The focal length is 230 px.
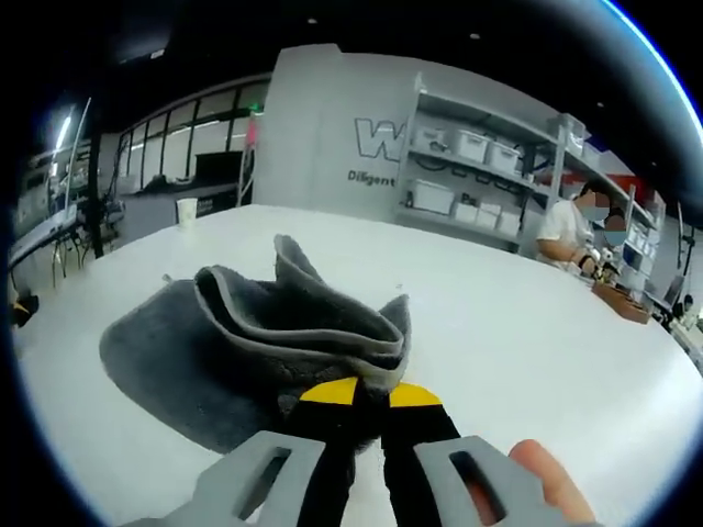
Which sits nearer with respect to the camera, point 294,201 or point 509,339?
point 509,339

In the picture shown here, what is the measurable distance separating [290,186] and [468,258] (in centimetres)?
239.3

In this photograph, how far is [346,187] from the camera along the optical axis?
2491 millimetres

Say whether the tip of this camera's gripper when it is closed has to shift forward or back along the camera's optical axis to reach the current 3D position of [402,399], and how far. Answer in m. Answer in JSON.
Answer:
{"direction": "back", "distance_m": 0.041}

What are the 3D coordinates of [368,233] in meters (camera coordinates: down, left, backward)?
(-0.131, -0.015, -0.745)

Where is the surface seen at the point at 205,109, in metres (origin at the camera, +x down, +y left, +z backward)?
(-2.743, 2.628, -2.436)

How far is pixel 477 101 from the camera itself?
6.162 ft

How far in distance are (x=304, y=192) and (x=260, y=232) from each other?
84.77 inches

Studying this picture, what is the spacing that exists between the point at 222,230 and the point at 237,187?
212.2 centimetres

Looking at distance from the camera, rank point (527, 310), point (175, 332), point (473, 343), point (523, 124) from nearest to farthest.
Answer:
point (175, 332), point (473, 343), point (527, 310), point (523, 124)

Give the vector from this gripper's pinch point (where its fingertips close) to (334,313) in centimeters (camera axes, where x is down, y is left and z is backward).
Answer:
(-3.0, 3.0, -2.1)

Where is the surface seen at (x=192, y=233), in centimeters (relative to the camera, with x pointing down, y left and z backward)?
(-11.3, 47.6, -51.2)

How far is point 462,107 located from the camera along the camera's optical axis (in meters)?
1.548

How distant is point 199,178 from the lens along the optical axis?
224.0 cm

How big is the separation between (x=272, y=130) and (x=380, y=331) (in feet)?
9.508

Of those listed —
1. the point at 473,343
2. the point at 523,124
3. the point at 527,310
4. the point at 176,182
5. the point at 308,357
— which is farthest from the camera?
the point at 176,182

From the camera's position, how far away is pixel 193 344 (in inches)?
6.20

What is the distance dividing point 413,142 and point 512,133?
1.170 metres

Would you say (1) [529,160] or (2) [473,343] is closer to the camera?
(2) [473,343]

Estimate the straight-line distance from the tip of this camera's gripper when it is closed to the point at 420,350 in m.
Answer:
0.147

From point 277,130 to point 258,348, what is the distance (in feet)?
9.399

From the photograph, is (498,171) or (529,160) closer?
(498,171)

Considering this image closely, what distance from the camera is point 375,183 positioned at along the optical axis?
8.030 ft

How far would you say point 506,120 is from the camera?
1.464 metres

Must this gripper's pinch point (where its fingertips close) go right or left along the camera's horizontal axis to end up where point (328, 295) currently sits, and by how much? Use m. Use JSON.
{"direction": "left", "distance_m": 0.034}

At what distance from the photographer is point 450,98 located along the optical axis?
1.469 m

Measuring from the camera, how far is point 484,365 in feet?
0.792
